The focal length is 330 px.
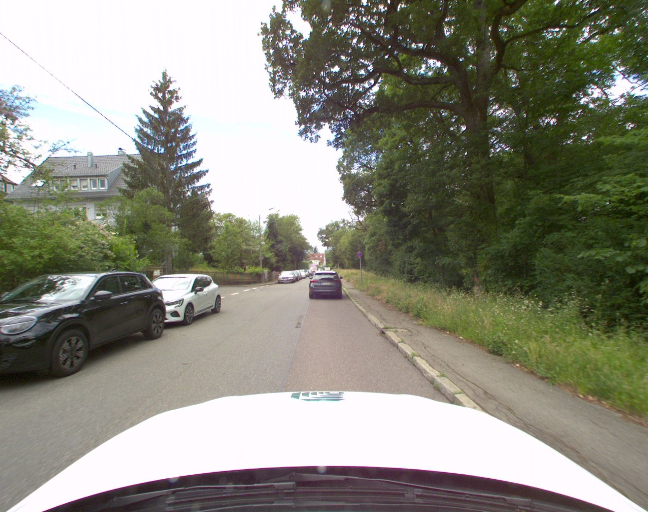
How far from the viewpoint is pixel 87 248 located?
28.9 feet

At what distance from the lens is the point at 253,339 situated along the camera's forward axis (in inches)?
272

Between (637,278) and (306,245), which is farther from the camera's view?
(306,245)

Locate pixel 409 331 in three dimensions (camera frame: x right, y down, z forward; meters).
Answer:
(1.97, 1.72, 7.57)

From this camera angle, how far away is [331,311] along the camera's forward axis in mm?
11623

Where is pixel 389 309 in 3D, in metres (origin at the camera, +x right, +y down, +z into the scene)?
(2.26, 1.86, 11.41)

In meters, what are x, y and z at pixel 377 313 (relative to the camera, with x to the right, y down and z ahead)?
(1.70, 1.84, 10.57)

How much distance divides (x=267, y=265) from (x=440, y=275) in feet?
80.9

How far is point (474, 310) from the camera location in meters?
7.15

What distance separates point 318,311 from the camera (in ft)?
39.0

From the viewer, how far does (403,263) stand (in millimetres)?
28281

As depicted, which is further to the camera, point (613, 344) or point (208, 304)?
point (208, 304)

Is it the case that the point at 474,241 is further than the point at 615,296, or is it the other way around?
the point at 474,241

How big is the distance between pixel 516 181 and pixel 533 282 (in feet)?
18.4

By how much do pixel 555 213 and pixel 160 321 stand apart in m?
11.8

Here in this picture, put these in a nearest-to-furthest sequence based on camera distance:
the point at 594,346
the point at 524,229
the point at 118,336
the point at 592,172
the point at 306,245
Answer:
the point at 594,346
the point at 118,336
the point at 592,172
the point at 524,229
the point at 306,245

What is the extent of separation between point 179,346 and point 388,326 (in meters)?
4.80

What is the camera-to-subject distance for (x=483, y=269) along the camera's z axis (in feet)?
43.1

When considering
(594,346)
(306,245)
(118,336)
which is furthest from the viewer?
(306,245)

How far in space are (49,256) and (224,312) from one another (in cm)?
540

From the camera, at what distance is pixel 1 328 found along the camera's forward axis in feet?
13.2

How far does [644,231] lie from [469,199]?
18.5 feet

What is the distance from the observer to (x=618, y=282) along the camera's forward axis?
675 centimetres
